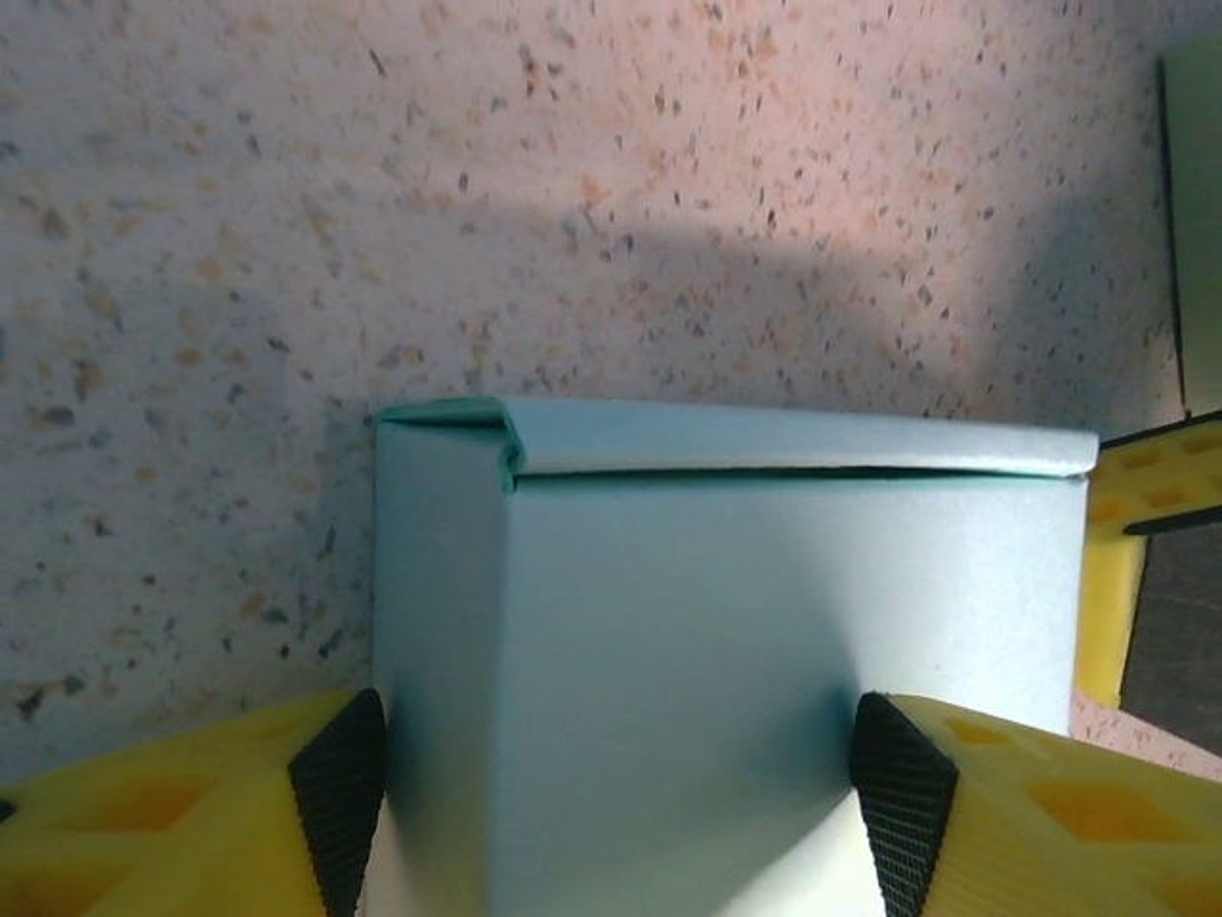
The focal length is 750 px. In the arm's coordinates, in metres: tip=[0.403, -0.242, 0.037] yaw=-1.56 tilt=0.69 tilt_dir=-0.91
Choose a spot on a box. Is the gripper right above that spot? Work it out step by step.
Box: pixel (642, 606)
Spot straight below the gripper: (621, 730)
Gap right in the picture ~ -0.009 m, after correcting for the viewing angle (in raw pixels, the point is right of the landing spot)
Gap up in the picture ~ 0.021 m
Picture right, in the arm's axes = (cos(yaw), sin(yaw)) = (cos(-1.56), sin(-1.56)) = (0.011, -1.000)
Picture up, in the arm's axes = (-sin(yaw), cos(yaw)) = (1.000, 0.011)
Move = gap right * picture right + gap up * picture up = -0.009 * (0.011, -1.000) + 0.021 * (1.000, 0.011) = (0.021, 0.009) m
Target = tip + move = (0.403, -0.242) + (0.021, 0.009) = (0.424, -0.233) m
Distance to move = sqrt(0.021**2 + 0.009**2) = 0.023 m
Lined up (within 0.02 m)? 0.023 >= 0.02, so no
